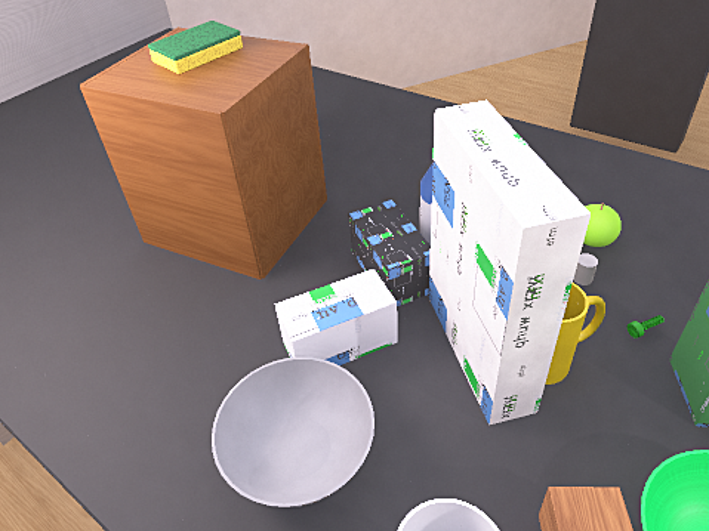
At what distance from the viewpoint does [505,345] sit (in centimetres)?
53.4

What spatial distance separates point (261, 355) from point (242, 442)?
0.13 meters

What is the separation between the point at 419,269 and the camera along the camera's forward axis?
0.73 meters

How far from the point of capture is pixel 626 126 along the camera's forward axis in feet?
8.39

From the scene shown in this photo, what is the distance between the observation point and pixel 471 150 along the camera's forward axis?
0.51 metres

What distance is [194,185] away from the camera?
0.73 meters

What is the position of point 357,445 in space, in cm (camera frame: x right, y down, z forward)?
(0.3, 18.6, 59.7)

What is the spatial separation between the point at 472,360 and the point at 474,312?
0.07 metres

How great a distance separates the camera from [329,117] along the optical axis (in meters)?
1.14

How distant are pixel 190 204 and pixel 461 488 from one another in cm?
48.8

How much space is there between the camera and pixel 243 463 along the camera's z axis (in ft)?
1.96

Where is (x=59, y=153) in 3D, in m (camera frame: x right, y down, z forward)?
(-0.586, -0.224, 1.105)

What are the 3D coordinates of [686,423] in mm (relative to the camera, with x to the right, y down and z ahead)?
(352, 167, 618)

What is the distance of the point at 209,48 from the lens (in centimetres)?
72.1

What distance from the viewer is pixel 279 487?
0.59m

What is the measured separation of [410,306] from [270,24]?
224.6cm
